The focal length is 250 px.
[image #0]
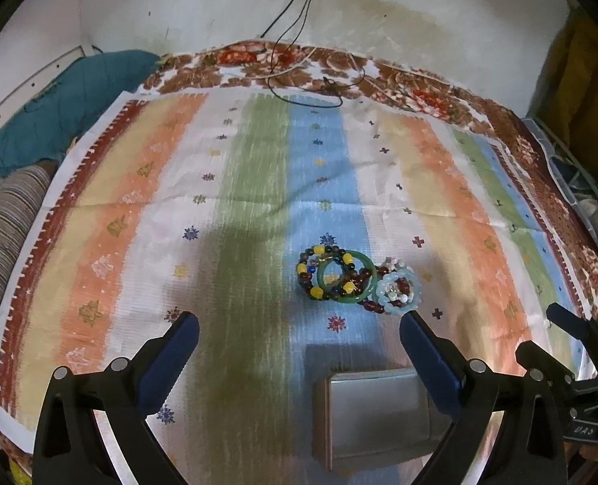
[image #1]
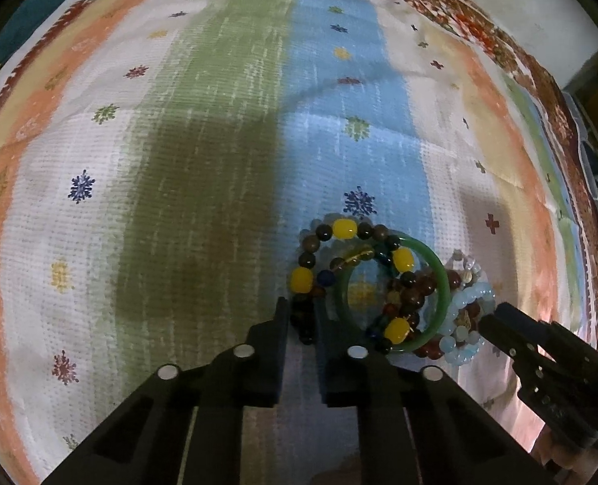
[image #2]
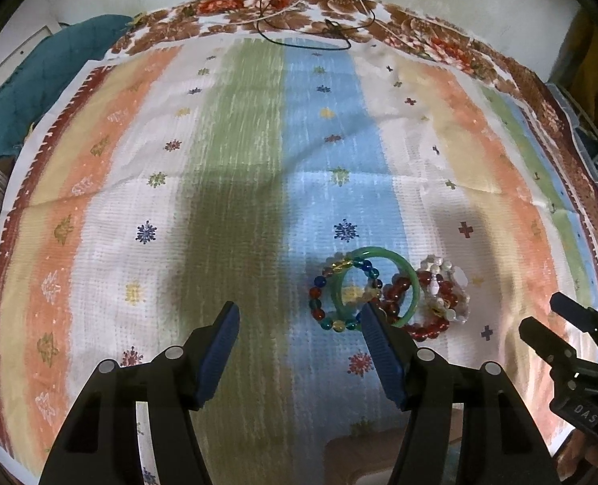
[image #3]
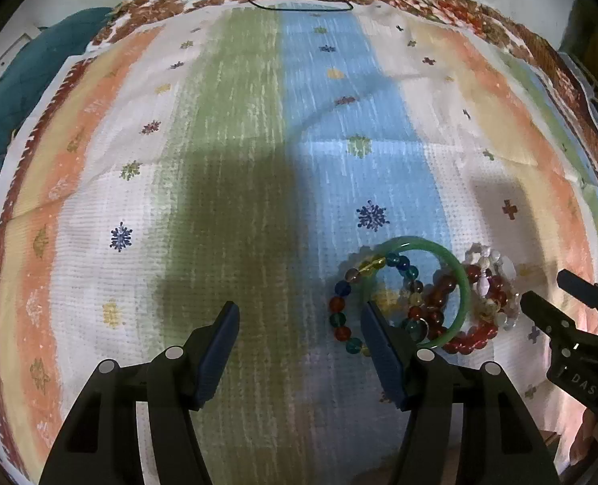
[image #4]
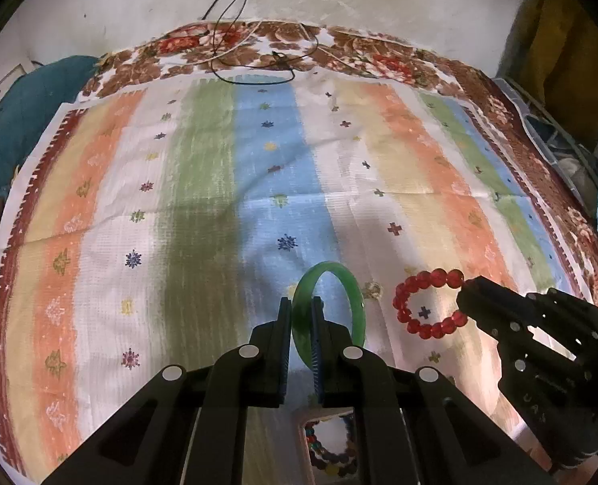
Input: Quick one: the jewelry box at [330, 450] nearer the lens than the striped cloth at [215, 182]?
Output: Yep
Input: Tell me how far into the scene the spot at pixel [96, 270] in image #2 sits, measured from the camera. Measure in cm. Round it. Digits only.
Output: 18
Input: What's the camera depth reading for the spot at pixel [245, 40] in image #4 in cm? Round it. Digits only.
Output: 56
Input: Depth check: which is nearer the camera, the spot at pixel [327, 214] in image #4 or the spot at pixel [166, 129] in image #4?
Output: spot at pixel [327, 214] in image #4
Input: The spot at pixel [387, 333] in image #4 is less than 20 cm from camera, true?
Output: Nope
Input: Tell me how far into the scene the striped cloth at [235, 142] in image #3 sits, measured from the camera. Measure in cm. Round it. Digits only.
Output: 18
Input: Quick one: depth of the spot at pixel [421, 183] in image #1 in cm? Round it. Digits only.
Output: 17
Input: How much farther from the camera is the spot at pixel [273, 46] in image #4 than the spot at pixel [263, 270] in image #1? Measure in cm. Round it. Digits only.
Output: 43
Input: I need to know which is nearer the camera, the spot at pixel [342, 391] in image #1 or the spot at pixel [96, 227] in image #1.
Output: spot at pixel [342, 391] in image #1
